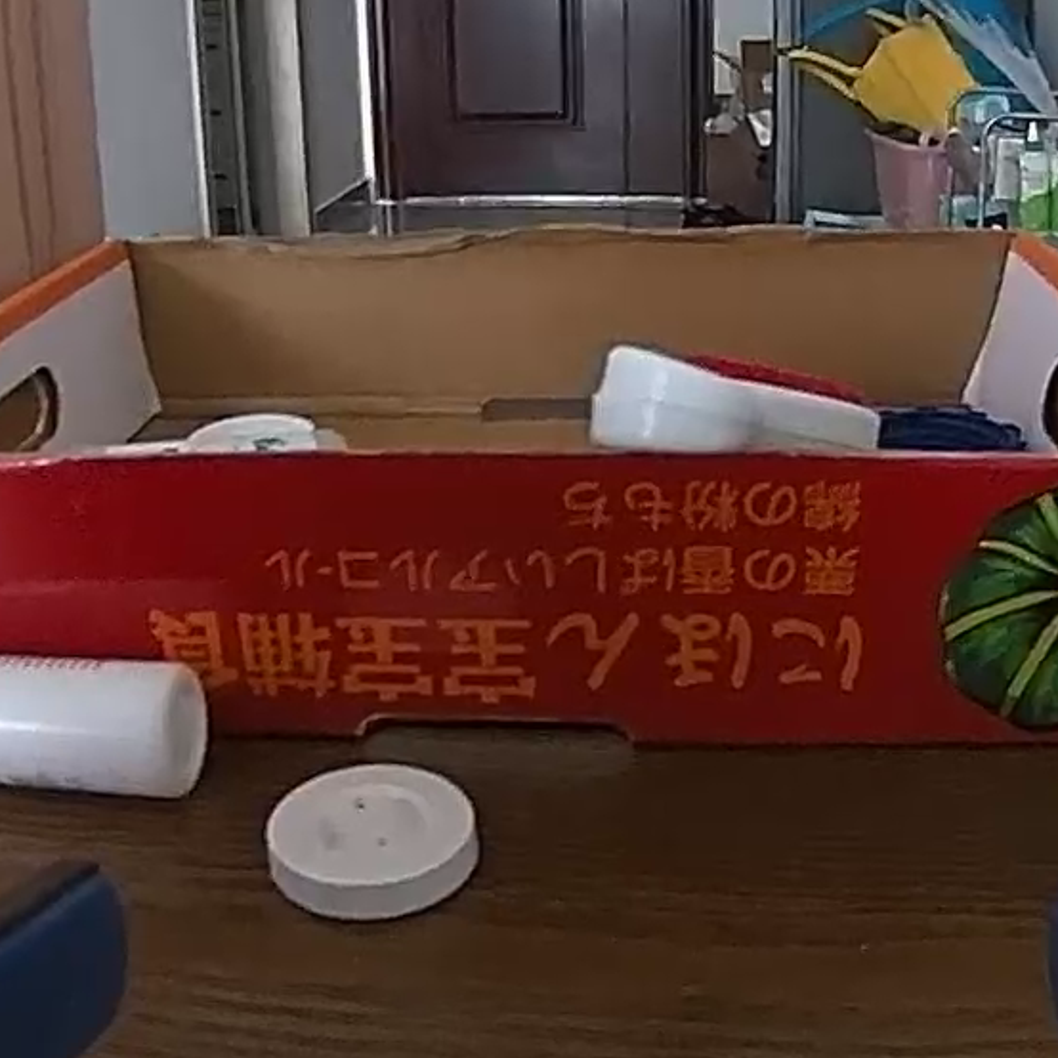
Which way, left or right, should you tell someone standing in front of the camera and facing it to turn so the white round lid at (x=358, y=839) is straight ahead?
right
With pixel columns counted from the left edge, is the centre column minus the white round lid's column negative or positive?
positive
